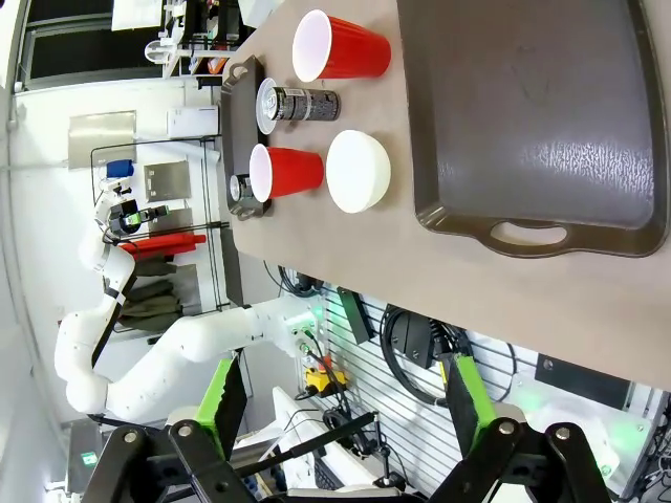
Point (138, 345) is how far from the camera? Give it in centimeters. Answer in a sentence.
The depth of point (138, 345) is 365.6 centimeters.
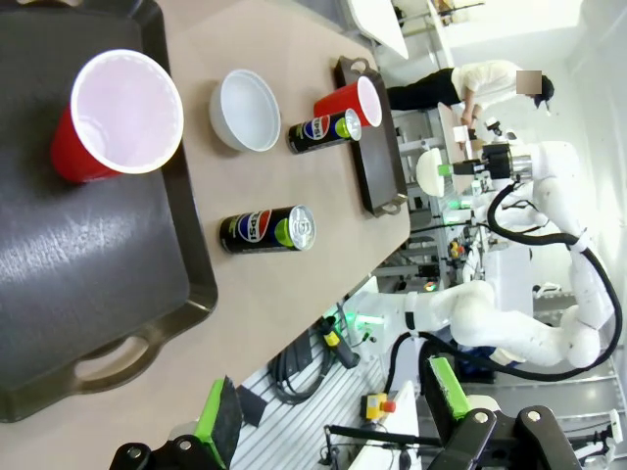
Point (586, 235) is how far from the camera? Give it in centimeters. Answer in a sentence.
The depth of point (586, 235) is 62.1 centimeters.
